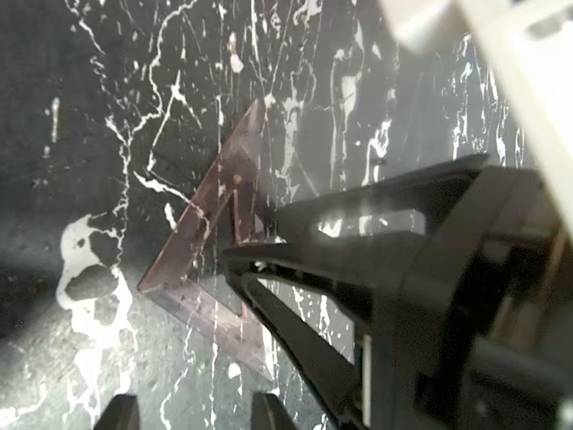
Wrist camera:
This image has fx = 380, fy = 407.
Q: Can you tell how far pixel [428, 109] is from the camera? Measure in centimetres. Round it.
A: Around 28 centimetres.
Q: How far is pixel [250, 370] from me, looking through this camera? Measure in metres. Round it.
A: Maybe 0.18 metres.
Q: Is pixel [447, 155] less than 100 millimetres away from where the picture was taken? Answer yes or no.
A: No
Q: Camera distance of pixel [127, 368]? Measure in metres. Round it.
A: It's 0.13 metres away.
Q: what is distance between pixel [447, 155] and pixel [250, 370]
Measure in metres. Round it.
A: I get 0.22 metres.
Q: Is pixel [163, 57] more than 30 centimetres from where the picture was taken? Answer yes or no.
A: No
